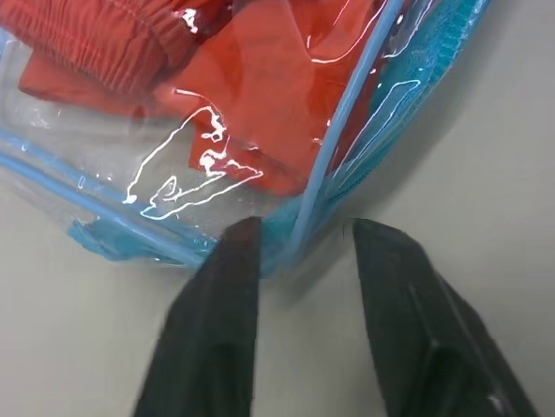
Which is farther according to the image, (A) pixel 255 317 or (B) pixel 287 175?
(B) pixel 287 175

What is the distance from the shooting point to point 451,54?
96mm

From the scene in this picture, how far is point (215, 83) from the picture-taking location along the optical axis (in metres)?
0.114

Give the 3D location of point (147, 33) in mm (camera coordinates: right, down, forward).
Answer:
(-41, -56, 117)

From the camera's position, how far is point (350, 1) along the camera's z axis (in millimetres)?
95

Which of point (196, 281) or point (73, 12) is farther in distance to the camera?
point (73, 12)

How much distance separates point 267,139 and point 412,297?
0.058m

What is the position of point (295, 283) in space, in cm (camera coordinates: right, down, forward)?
(0.5, 2.1, 10.7)

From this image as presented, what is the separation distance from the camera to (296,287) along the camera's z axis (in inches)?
4.19

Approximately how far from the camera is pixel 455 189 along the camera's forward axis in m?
0.099

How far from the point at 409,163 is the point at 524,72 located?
36mm

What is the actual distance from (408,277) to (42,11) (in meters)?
0.133

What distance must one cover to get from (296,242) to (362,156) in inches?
1.19

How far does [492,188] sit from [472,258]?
0.019m

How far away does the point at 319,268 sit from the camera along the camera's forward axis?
10.5cm

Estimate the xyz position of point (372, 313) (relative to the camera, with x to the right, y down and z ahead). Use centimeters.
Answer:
(2.2, 2.4, 8.4)

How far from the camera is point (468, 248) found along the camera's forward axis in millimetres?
96

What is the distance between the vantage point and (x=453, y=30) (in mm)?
94

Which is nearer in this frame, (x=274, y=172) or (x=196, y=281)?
(x=196, y=281)

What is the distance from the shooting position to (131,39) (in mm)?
117
